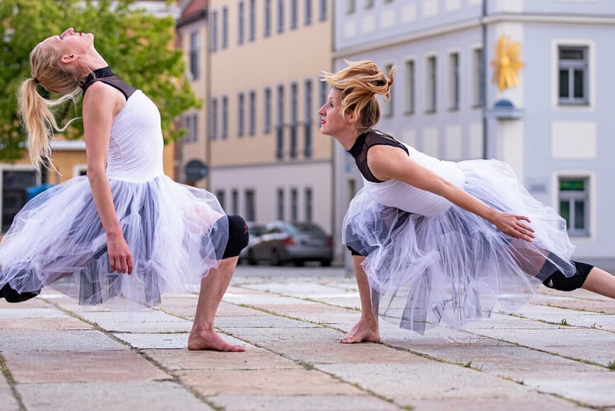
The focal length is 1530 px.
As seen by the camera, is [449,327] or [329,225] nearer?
[449,327]

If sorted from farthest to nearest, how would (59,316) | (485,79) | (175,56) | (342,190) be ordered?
1. (342,190)
2. (485,79)
3. (175,56)
4. (59,316)

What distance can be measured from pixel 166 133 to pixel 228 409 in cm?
3012

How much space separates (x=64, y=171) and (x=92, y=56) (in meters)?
38.7

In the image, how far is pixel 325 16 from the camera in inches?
2145

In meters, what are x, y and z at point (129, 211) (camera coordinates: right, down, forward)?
(-0.94, 0.03, 8.06)

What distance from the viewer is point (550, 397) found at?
6369mm

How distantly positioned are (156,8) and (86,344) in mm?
36589

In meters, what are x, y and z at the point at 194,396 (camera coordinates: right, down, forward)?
(-0.46, 0.78, 6.26)

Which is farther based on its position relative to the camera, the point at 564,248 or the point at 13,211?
the point at 13,211

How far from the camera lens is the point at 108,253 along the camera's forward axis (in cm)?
779

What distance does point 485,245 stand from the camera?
8.65m

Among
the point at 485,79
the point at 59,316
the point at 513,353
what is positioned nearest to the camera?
the point at 513,353

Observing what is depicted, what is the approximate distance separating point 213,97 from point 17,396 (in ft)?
204

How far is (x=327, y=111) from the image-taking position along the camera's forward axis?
852 centimetres

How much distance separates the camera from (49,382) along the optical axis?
6.72m

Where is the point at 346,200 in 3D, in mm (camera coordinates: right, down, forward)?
(1321, -155, 52065)

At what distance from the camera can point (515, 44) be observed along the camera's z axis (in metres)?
41.5

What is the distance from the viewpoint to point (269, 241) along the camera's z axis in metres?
44.5

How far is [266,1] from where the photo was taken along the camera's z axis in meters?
61.1

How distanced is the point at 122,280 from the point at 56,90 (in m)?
1.11

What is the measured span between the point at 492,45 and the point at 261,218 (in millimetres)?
20983

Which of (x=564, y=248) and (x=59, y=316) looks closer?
(x=564, y=248)
